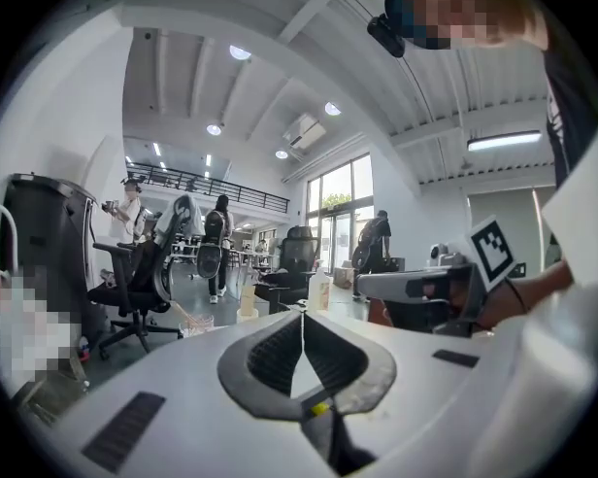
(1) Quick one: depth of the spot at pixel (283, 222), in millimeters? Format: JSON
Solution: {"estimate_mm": 6467}
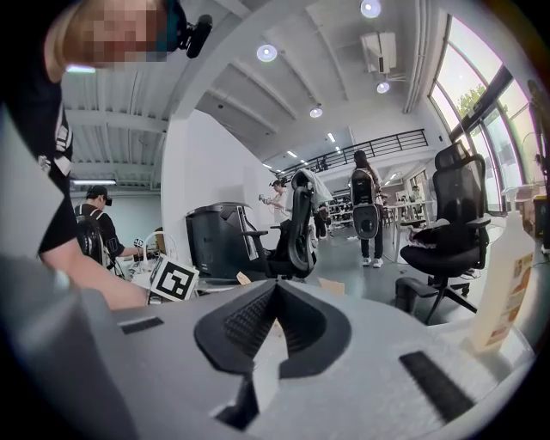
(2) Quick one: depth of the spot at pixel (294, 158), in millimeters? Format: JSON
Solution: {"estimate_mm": 7366}
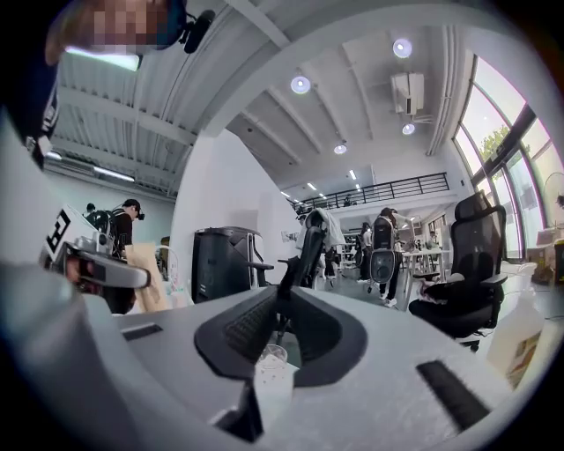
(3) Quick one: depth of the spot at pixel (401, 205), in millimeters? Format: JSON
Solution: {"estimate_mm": 3755}
